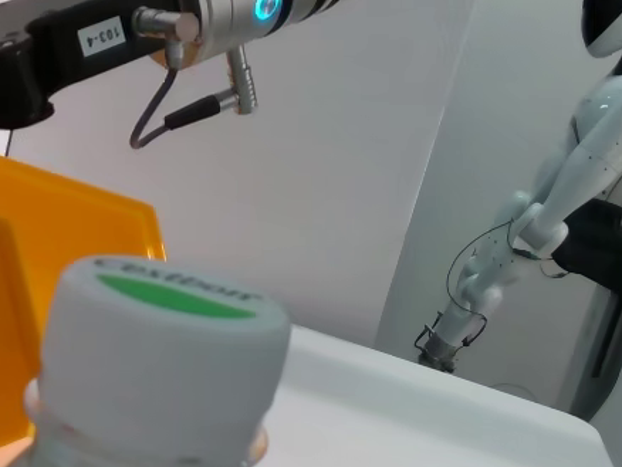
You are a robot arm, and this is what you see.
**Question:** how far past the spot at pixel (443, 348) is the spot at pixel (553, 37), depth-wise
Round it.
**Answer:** ~20 inches

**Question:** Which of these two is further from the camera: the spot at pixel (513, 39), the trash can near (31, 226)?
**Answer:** The spot at pixel (513, 39)

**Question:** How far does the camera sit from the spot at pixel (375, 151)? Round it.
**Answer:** ~32 inches

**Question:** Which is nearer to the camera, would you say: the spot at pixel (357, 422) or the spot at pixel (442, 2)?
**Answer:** The spot at pixel (357, 422)

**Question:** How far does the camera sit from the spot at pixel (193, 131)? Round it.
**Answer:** ~33 inches

